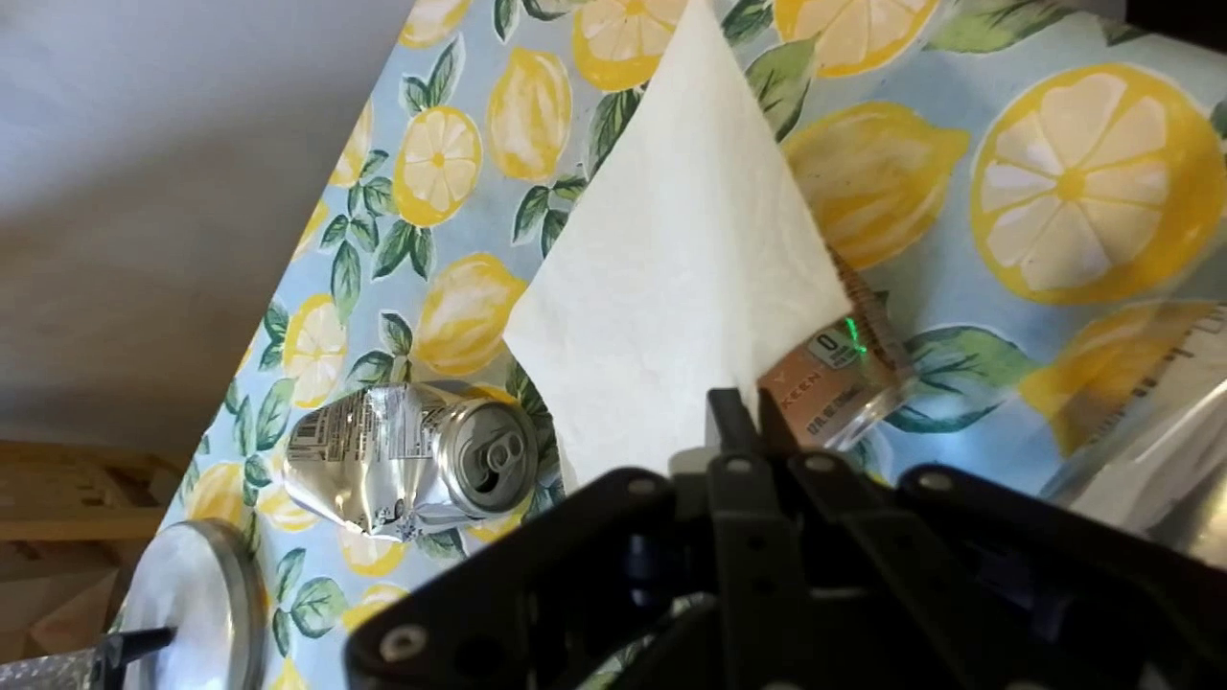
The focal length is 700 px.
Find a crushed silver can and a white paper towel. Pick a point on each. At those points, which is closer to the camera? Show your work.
Crushed silver can: at (410, 456), depth ≈ 35.0 cm
White paper towel: at (683, 288), depth ≈ 18.1 cm
Comparison: 18.1 < 35.0
Closer: white paper towel
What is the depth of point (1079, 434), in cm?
22.9
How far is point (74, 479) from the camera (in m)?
1.231
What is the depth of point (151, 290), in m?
1.419
